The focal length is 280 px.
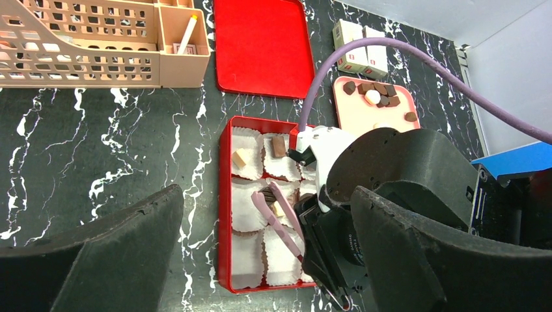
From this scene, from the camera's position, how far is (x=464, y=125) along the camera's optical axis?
0.725 m

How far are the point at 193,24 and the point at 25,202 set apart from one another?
1.091 ft

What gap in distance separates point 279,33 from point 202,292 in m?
0.501

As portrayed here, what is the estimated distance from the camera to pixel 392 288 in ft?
0.326

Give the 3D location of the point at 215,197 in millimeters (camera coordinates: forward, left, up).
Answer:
(439, 87, -60)

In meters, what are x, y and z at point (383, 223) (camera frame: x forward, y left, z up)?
(0.107, -0.043, -0.025)

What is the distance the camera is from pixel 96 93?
1.371 feet

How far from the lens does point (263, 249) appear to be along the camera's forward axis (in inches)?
16.39

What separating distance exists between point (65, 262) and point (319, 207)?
8.41 inches

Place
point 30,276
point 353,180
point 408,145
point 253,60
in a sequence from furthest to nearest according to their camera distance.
point 253,60
point 353,180
point 408,145
point 30,276

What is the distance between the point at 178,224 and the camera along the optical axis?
0.465 ft

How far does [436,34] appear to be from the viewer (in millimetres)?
805

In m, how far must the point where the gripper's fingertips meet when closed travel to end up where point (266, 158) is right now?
0.329

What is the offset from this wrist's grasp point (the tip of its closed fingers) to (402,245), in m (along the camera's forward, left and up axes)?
(-0.057, -0.046, -0.011)

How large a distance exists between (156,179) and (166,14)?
0.805ft

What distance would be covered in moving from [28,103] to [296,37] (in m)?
0.481

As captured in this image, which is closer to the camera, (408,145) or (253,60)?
(408,145)

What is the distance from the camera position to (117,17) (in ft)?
1.373

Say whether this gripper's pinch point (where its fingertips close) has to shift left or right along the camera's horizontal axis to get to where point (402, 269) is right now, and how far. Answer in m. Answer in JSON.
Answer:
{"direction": "right", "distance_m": 0.046}

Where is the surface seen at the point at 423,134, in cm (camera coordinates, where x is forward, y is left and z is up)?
(14.5, -7.9, 1.2)

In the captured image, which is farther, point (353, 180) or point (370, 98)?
point (370, 98)

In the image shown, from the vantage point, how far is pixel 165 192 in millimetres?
130

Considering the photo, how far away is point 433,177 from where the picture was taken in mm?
135

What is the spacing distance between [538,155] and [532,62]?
0.306 meters

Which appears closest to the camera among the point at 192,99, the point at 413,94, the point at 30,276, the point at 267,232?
the point at 30,276

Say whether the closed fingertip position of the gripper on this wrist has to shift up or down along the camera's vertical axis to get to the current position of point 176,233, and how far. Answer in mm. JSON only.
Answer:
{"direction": "down", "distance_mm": 20}

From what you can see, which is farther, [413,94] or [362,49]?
[413,94]
